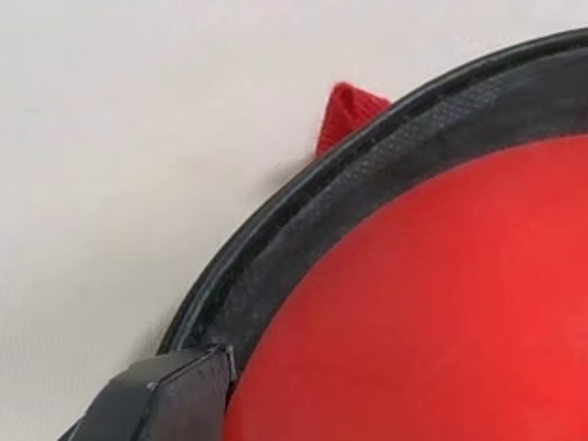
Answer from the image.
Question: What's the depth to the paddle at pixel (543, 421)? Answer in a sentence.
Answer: It's roughly 4.0 inches from the lens.

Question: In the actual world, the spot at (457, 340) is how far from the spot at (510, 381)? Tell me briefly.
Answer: 0.4 inches

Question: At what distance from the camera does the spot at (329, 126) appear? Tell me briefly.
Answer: About 6.1 inches from the camera.

